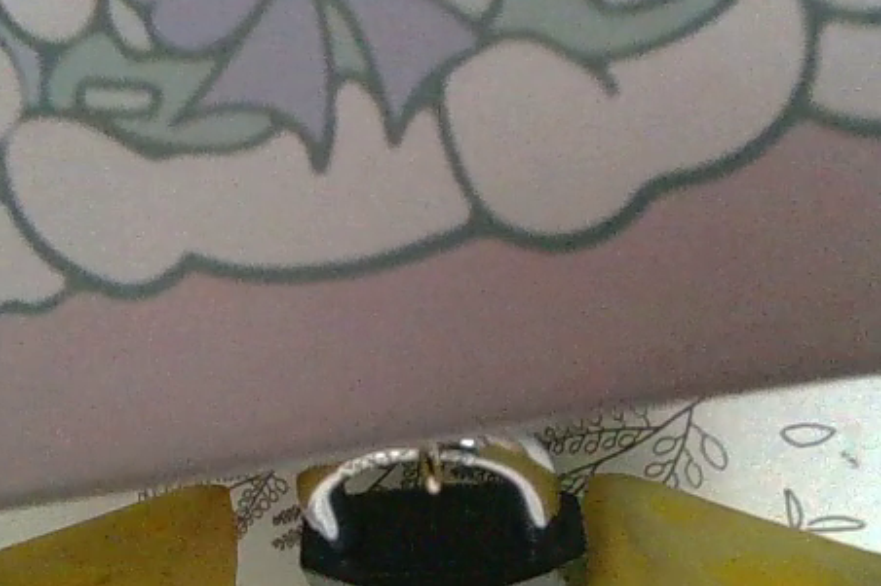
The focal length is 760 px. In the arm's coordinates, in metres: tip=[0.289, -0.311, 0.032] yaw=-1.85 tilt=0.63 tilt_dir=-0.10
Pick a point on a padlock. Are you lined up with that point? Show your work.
Padlock: at (441, 575)
Going straight down, the gripper lands at: (407, 518)
Gap right in the image: about 0.005 m
Gap up in the image: about -0.004 m
Image right, in the arm's axes = (cos(yaw), sin(yaw)) = (cos(-1.85), sin(-1.85)) = (-0.276, -0.961)
Image up, in the arm's axes = (-sin(yaw), cos(yaw)) = (0.961, -0.276)
Move = gap right * image right + gap up * image up = 0.005 * (-0.276, -0.961) + (-0.004) * (0.961, -0.276) = (-0.005, -0.004) m
New position = tip + move = (0.289, -0.311) + (-0.005, -0.004) = (0.284, -0.315) m
Length of the move = sqrt((-0.005)^2 + (-0.004)^2) = 0.006 m
Lined up (within 0.02 m)? 0.006 < 0.02, so yes
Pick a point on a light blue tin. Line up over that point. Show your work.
Light blue tin: at (404, 65)
Going straight down, the gripper lands at: (407, 518)
Gap right in the image: about 0.007 m
Gap up in the image: about 0.036 m
Image right, in the arm's axes = (cos(yaw), sin(yaw)) = (cos(-1.85), sin(-1.85)) = (-0.276, -0.961)
Image up, in the arm's axes = (-sin(yaw), cos(yaw)) = (0.961, -0.276)
Move = gap right * image right + gap up * image up = 0.007 * (-0.276, -0.961) + 0.036 * (0.961, -0.276) = (0.033, -0.017) m
New position = tip + move = (0.289, -0.311) + (0.033, -0.017) = (0.322, -0.328) m
Length of the move = sqrt(0.033^2 + (-0.017)^2) = 0.037 m
Lined up before the move (within 0.02 m)? 0.037 >= 0.02, so no
